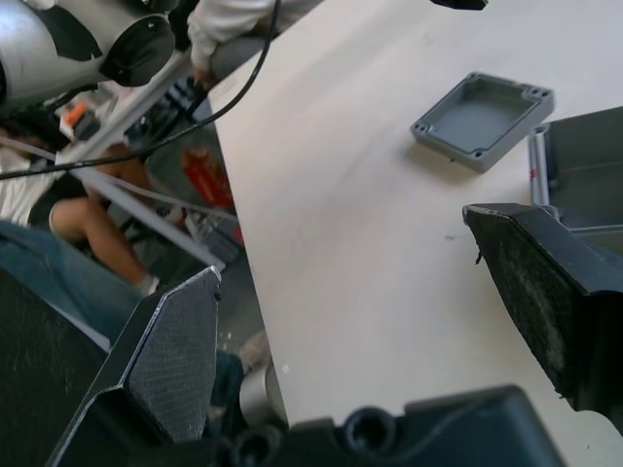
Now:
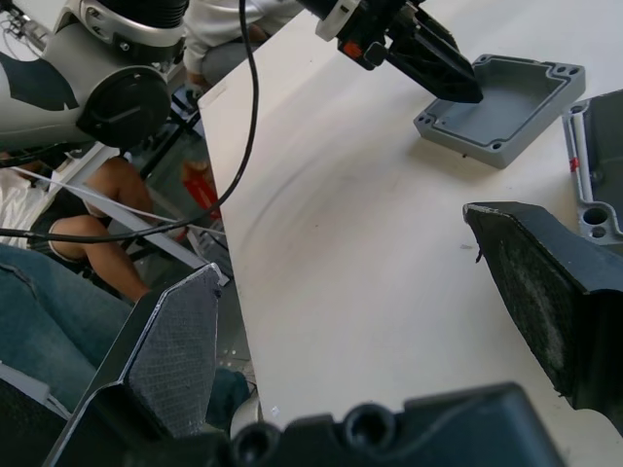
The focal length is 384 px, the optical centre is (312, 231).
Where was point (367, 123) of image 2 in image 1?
[369, 126]
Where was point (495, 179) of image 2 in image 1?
[476, 182]
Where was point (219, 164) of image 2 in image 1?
[231, 157]
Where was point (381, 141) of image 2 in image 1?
[380, 143]
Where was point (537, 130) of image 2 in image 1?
[513, 142]
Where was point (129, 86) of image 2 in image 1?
moved
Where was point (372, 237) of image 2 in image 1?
[370, 227]
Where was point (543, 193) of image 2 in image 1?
[513, 195]
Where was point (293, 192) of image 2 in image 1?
[301, 185]
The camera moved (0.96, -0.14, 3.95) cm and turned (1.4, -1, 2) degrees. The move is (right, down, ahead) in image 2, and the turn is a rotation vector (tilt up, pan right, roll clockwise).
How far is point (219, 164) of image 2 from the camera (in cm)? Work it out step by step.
Match in image 1: (231, 157)
Lens distortion: small
With the camera's turn undone = (231, 157) rotated by (-1.4, 1, -2) degrees = (236, 170)
Disparity in x = 236 − 219 = 17 px
Pixels from centre = 236 − 312 = -76 px
Depth = (focal length × move right − pixels from centre × move ahead) / disparity = (384 × 0.96 − (-76) × 3.95) / 17 = (368.64 − (-300.2)) / 17 = 668.84 / 17 = 39.3 cm
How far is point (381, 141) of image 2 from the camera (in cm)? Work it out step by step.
Match in image 1: (380, 143)
Lens distortion: small
With the camera's turn undone = (380, 143) rotated by (-1.4, 1, -2) degrees = (384, 150)
Disparity in y = 150 − 141 = 9 px, too small to triangulate
Depth ≈ 28.3 cm
